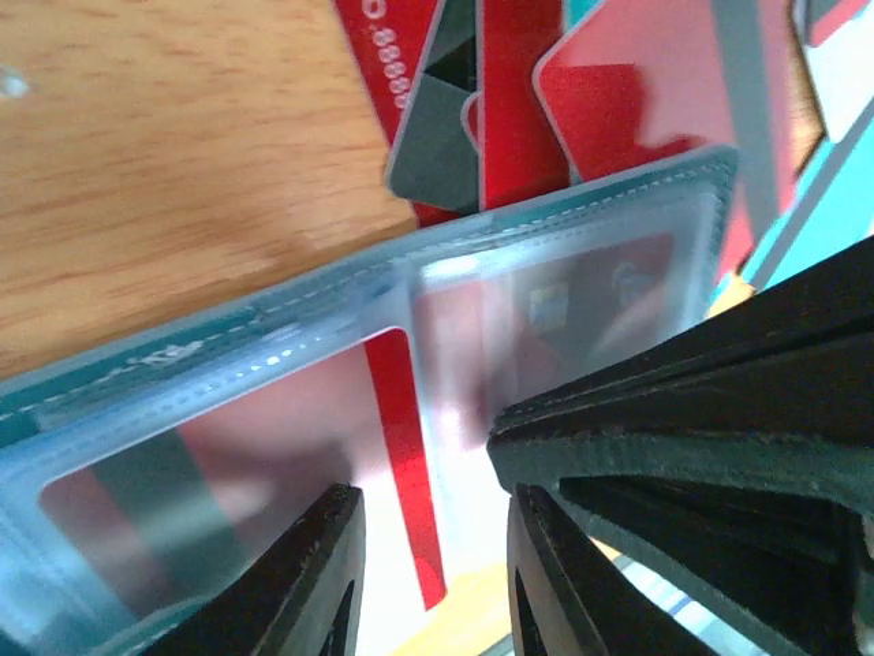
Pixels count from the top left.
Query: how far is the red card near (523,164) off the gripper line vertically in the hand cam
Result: up 5.6 cm
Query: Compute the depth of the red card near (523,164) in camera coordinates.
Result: ~9.3 cm
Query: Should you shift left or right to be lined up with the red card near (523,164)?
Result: right
